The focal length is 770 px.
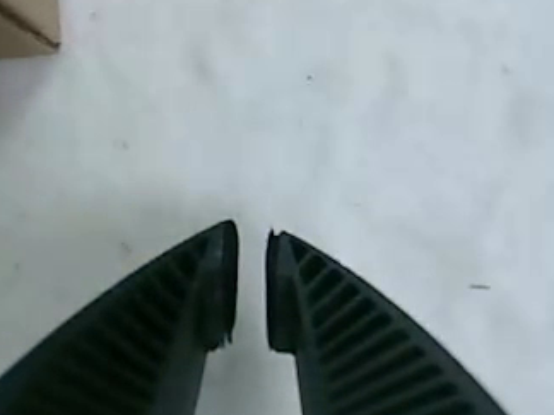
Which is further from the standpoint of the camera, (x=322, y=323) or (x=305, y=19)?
(x=305, y=19)

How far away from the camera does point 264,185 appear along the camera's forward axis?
16.6 cm

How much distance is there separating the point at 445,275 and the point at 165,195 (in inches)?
2.44

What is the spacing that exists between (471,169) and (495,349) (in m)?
0.038

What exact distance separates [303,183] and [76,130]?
0.051m

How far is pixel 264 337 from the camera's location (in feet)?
0.537

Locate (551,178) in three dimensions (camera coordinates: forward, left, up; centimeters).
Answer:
(16.3, -5.8, 0.6)

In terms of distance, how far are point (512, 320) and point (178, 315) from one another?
0.078 meters

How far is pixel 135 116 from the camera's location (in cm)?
16.7

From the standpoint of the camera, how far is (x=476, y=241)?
163 mm

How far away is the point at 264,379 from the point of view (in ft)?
0.536

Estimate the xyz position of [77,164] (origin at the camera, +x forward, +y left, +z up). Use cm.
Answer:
(16.7, 4.3, 0.9)

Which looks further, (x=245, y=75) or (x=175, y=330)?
(x=245, y=75)

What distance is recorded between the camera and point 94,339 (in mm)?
109

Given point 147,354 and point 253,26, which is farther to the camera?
point 253,26

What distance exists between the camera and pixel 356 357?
4.23 inches

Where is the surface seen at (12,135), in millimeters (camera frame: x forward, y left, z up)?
(168, 57, 16)

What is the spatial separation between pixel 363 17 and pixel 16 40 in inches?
2.86

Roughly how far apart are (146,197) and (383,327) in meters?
0.071

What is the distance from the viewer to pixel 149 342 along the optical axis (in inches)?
4.36

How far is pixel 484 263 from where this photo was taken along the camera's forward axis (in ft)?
0.534
